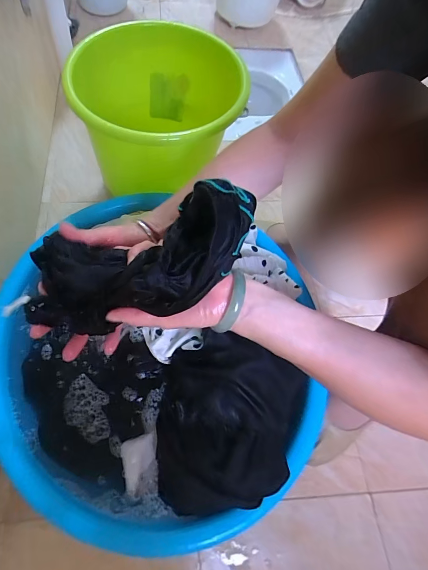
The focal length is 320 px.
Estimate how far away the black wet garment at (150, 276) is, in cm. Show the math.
Endpoints: (26, 304), (252, 226)
True size ≈ 23.1 cm
Size in pixels = √((252 - 26)² + (304 - 226)²) = 239 px
Distance = focal length · true size / size in pixels = 320 · 23.1 / 239 = 30.9 cm
